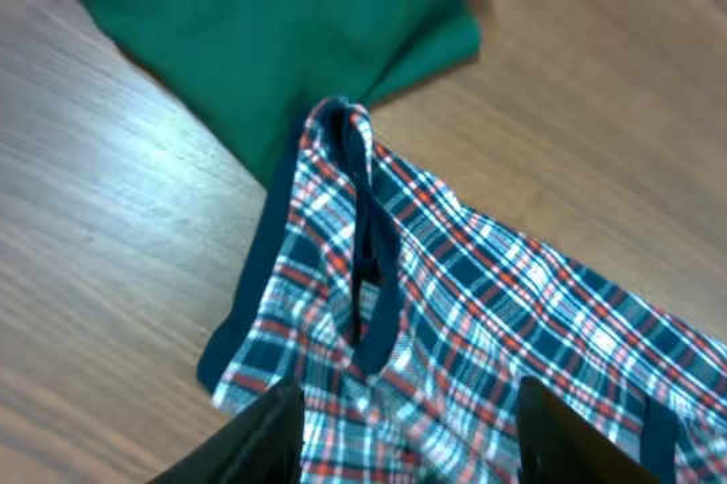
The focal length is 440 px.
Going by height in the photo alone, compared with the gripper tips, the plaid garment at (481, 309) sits higher.
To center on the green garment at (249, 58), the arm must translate left.
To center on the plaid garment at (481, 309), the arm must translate right.
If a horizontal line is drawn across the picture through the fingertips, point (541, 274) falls above it.
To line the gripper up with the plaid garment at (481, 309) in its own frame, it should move 5 centimeters to the right and 13 centimeters down.
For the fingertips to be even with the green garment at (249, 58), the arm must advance 22 centimeters.
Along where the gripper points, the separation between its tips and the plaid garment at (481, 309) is 21 centimeters.
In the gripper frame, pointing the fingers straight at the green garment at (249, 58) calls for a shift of 10 centimeters to the left and 6 centimeters up.
